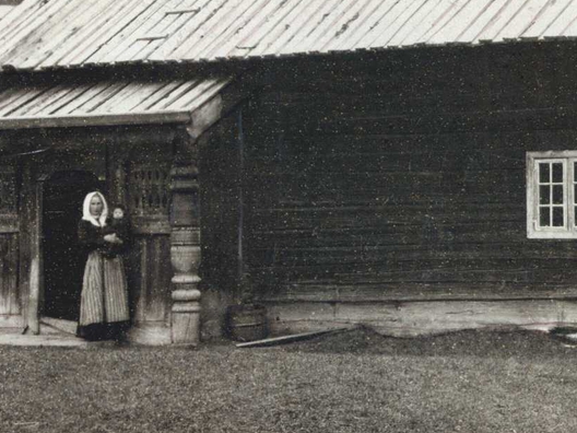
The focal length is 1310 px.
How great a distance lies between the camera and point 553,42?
13.5 m

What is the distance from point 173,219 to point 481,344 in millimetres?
3644

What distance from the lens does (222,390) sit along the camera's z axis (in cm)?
1114

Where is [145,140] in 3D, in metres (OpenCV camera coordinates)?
(-1.61, -0.86, 14.85)

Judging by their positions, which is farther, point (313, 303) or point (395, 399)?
point (313, 303)

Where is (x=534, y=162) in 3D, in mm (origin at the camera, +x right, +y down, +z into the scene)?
(2732, -598, 14498)

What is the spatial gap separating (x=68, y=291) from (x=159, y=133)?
10.0 ft

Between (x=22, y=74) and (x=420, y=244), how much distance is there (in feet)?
18.8

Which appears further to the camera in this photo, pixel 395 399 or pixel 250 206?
pixel 250 206

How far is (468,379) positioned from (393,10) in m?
5.01

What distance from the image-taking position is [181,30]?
1603cm

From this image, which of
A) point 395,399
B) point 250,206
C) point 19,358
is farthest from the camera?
point 250,206

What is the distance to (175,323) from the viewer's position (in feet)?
48.0

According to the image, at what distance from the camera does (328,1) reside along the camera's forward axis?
50.6ft

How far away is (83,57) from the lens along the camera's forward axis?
638 inches

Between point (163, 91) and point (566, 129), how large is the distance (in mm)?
4627

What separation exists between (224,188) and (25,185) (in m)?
2.48

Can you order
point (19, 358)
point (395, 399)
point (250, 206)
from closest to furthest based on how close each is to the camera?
1. point (395, 399)
2. point (19, 358)
3. point (250, 206)

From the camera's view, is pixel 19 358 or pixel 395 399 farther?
pixel 19 358

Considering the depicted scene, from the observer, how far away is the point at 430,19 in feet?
47.0

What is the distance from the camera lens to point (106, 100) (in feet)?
50.7

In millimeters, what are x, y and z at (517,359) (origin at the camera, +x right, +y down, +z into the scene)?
(2235, 1389, 12884)

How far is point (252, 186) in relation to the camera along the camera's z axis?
15.5 meters
